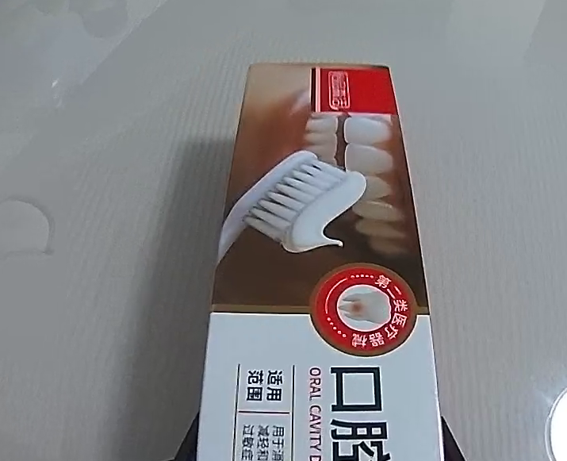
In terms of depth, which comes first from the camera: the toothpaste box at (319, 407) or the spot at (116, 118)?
toothpaste box at (319, 407)
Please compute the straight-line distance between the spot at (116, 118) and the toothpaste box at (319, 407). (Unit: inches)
7.0
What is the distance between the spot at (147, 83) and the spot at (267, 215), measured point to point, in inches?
5.6
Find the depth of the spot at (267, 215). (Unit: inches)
5.0
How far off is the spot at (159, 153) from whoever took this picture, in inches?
8.1
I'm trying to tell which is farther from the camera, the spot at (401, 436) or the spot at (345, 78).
spot at (345, 78)
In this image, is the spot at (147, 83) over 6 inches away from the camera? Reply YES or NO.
YES
